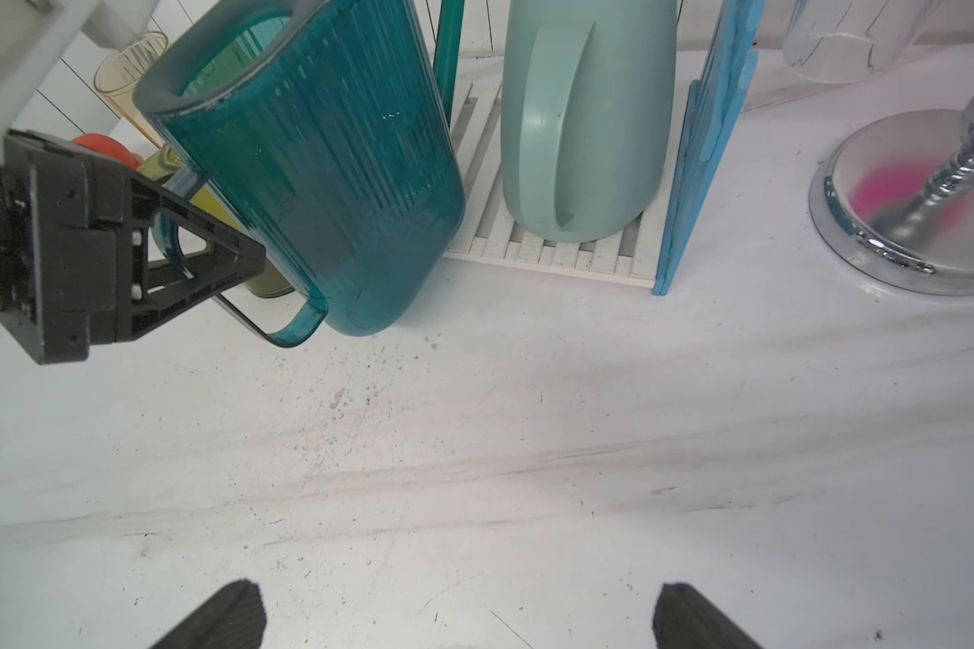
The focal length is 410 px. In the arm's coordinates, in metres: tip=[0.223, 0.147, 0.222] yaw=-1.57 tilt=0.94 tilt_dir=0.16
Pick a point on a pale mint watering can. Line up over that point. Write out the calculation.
Pale mint watering can: at (587, 52)
Going straight down, the gripper lands at: (529, 594)
Error right in the image ≈ 0.058 m
Error up in the image ≈ 0.251 m
Image right, in the arm's axes = (cos(yaw), sin(yaw)) = (cos(-1.57), sin(-1.57)) = (0.001, -1.000)
Image up, in the arm's axes = (-sin(yaw), cos(yaw)) = (1.000, 0.001)
Move = error right · image right + error up · image up = 0.058 · (0.001, -1.000) + 0.251 · (1.000, 0.001) = (0.251, -0.058) m
Target = tip + move = (0.223, 0.147) + (0.251, -0.058) = (0.474, 0.089) m
Distance to move = √(0.251² + (-0.058)²) = 0.258 m
Already lined up (within 0.02 m)? 0.258 ≥ 0.02, so no
